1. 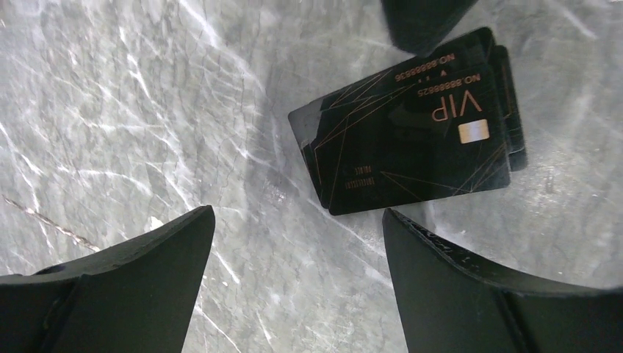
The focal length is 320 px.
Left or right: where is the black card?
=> right
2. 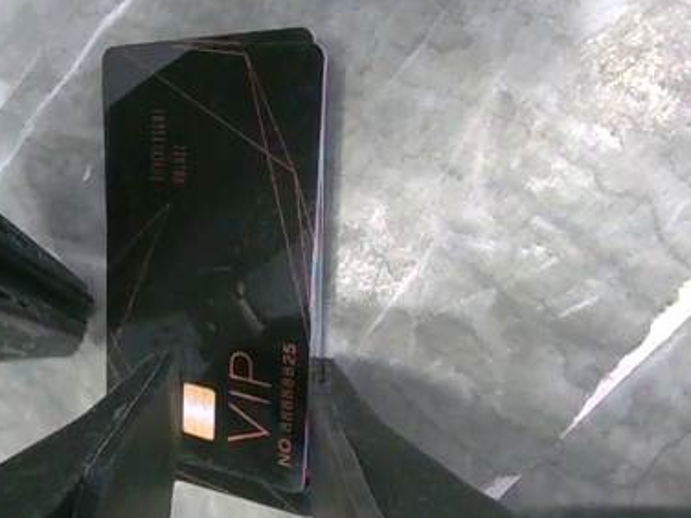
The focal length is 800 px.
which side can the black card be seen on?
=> left
